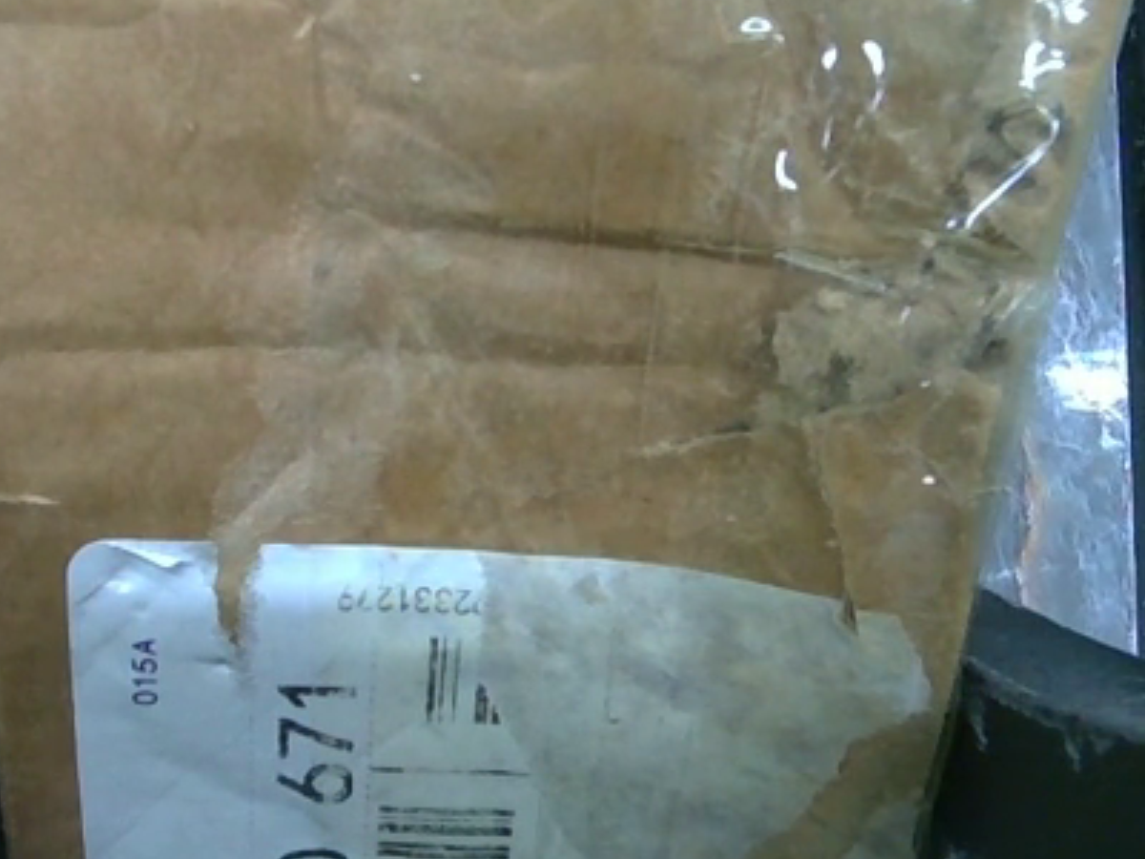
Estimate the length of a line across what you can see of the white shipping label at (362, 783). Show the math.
Actual size ≈ 5.3 cm
Edge pixels: (81, 783), (822, 783)
Apparent size = 822 − 81 = 741 px
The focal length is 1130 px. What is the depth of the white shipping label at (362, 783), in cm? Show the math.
Distance from the camera = focal length × actual size ÷ apparent size = 1130 × 5.3 ÷ 741 = 8.1 cm
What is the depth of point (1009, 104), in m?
0.065
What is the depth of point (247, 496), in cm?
7.2
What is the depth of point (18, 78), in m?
0.063
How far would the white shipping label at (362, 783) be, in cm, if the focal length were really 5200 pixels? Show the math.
Distance from the camera = focal length × actual size ÷ apparent size = 5200 × 5.3 ÷ 741 = 37.2 cm
